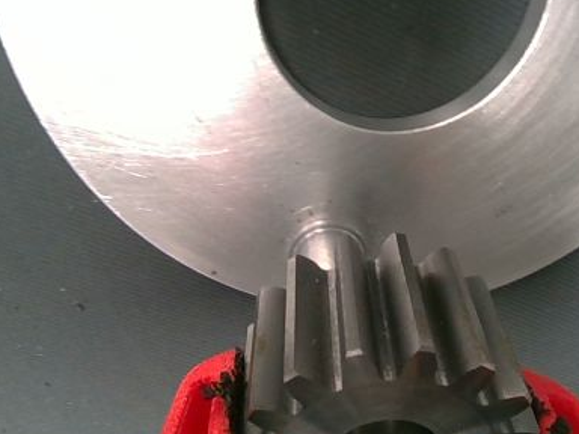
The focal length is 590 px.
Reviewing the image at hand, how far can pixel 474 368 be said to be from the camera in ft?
0.231

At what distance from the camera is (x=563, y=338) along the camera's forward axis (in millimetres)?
148

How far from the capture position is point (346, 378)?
0.239 ft

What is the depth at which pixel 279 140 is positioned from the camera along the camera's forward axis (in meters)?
0.113

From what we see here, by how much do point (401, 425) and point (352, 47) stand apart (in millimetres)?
67

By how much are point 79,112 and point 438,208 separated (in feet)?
0.237

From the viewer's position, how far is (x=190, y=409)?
78 mm

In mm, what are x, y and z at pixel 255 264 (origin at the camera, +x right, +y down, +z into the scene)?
(-7, 10, 126)

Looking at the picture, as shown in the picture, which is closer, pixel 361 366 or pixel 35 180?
pixel 361 366

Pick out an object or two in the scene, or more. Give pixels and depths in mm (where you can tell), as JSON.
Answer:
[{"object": "carrier pin", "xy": [330, 235]}, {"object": "steel planetary gear", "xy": [386, 389], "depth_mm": 73}]

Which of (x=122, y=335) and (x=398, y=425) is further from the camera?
(x=122, y=335)

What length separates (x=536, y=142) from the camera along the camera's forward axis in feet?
0.375

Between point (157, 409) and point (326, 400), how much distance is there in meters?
0.092

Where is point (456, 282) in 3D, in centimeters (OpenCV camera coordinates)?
(2.4, 0.9, 8.2)

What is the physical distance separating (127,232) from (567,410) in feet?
0.294

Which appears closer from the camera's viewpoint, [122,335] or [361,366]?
[361,366]

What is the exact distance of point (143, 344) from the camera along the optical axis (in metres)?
0.141

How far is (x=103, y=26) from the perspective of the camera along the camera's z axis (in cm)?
10.1
